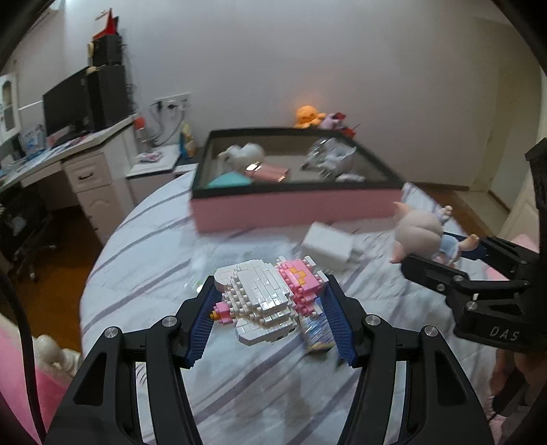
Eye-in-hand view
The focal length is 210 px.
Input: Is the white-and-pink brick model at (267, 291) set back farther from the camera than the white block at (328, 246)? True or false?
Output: False.
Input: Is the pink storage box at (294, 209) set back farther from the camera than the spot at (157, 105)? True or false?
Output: False.
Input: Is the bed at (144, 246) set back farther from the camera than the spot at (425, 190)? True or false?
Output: False.
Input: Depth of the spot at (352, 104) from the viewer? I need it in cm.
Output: That's 123.4 centimetres.
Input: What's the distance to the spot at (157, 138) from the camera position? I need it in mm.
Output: That's 1173 millimetres.
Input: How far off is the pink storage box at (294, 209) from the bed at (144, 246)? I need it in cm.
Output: The distance is about 18.0 centimetres.
